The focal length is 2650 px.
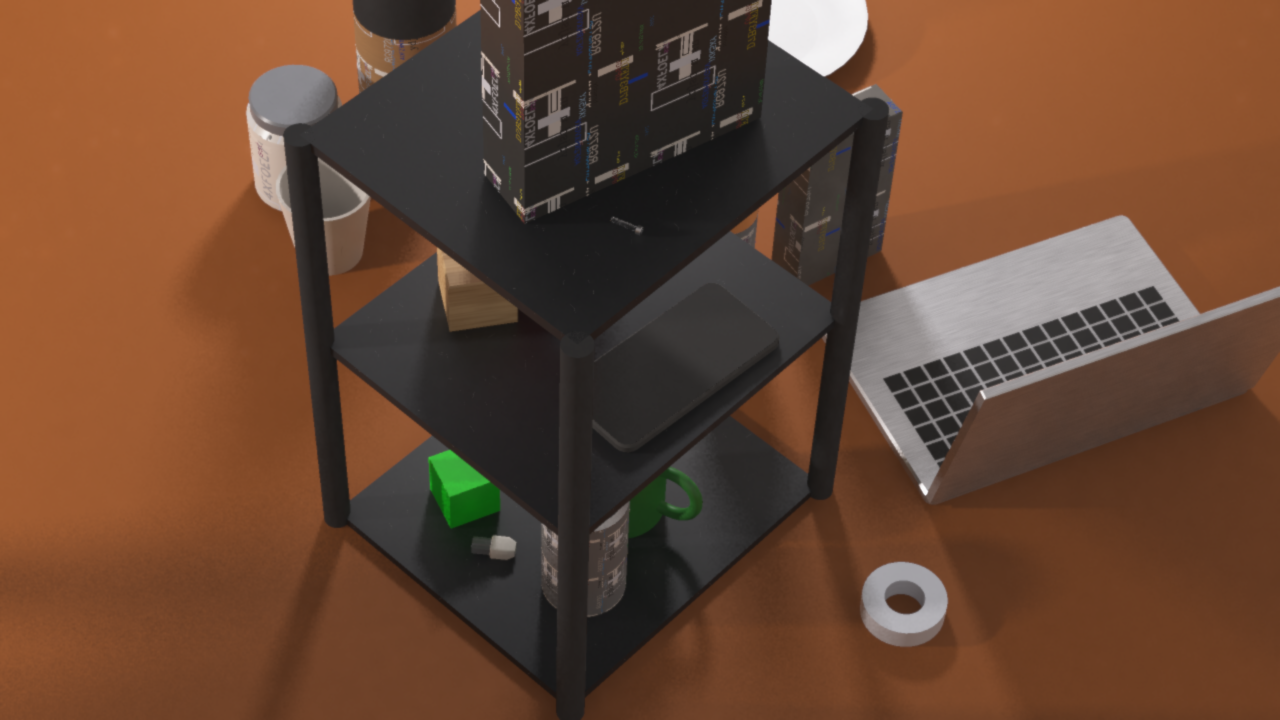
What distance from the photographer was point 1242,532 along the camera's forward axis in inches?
84.00

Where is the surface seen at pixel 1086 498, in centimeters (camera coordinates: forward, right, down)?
(215.0, 36.3, 11.3)

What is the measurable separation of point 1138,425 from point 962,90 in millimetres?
415

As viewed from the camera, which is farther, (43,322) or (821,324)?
(43,322)

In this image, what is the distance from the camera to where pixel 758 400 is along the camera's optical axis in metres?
2.203

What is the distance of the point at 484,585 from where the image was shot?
2.068 metres

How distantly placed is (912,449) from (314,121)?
0.573 metres

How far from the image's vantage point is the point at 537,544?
82.46 inches

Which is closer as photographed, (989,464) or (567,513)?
(567,513)

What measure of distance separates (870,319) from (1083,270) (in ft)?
0.647

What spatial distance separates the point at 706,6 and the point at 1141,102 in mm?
868

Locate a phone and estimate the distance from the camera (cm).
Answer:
[675,364], 192.6 cm

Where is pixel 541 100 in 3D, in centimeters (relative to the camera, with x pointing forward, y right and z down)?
(164.9, -6.1, -16.2)

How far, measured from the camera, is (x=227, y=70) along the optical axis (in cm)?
242.6

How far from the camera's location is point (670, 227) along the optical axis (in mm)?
1731

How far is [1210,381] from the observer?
2.154 m

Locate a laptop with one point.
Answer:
[1036,327]

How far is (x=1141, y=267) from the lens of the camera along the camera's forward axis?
229.3 centimetres

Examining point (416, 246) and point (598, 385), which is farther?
point (416, 246)
